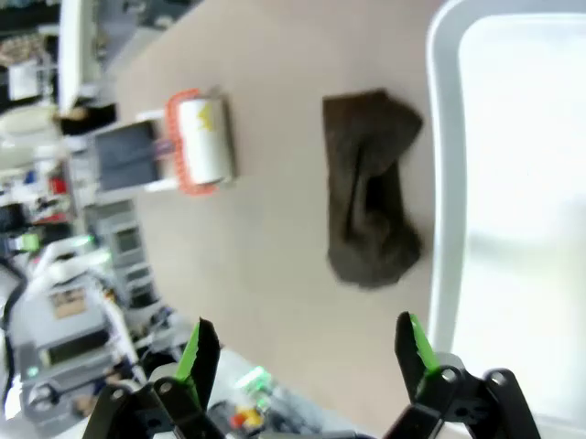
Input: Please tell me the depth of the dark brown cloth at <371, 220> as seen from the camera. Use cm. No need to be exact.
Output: The estimated depth of the dark brown cloth at <371, 220> from the camera is 26 cm.
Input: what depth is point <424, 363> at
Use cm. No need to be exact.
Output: The depth of point <424, 363> is 10 cm.
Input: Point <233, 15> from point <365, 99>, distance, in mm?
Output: The estimated distance from point <365, 99> to point <233, 15> is 231 mm.
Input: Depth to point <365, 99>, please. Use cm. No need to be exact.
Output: From the viewpoint of this photo, point <365, 99> is 25 cm away.
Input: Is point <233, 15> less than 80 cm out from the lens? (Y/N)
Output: Y
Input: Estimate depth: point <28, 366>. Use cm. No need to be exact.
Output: In camera coordinates, point <28, 366> has a depth of 378 cm.
